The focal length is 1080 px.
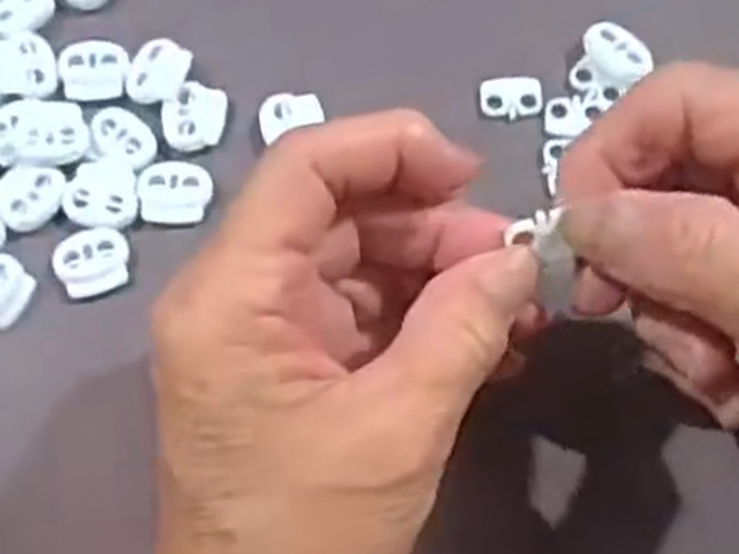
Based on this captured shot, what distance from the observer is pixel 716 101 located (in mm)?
229

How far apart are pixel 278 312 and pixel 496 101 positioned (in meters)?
0.140

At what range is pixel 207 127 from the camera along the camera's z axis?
1.073 ft

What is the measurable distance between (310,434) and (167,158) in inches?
5.58

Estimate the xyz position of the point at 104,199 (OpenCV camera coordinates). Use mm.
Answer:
(-79, -23, 318)

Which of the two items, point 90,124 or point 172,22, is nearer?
point 90,124

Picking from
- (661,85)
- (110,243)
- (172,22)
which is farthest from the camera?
(172,22)

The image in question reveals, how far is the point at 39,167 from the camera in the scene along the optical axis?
1.051 ft

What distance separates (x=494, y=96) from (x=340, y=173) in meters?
0.118

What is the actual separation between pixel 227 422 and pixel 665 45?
1.904 feet

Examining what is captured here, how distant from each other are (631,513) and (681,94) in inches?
5.07

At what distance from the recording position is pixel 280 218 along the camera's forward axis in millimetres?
222

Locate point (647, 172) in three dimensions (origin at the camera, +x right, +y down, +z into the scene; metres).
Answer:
(0.061, -0.023, 0.242)

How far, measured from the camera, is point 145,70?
0.331 meters

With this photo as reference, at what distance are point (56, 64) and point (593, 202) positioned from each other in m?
0.184

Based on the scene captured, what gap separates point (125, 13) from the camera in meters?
0.746

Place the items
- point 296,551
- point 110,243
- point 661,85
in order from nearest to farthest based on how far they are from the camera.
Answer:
point 296,551 < point 661,85 < point 110,243

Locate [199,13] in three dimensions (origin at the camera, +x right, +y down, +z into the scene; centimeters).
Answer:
(-12.0, -18.5, 76.1)

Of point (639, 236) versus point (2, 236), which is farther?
point (2, 236)

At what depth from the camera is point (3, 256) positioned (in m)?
0.314

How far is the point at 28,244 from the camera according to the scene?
12.56 inches

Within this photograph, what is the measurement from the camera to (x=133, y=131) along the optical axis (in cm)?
32.6

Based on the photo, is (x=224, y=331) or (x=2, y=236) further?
(x=2, y=236)
